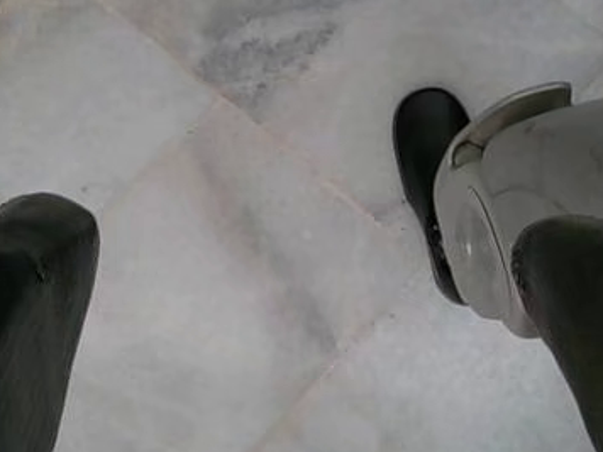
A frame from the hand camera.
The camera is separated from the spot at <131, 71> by 63cm.
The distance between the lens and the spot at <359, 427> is 67cm.
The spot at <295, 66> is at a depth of 62cm.
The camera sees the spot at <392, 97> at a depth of 61cm.
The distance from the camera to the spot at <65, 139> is 65cm.
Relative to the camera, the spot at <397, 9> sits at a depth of 60cm.
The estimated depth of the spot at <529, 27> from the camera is 59cm.
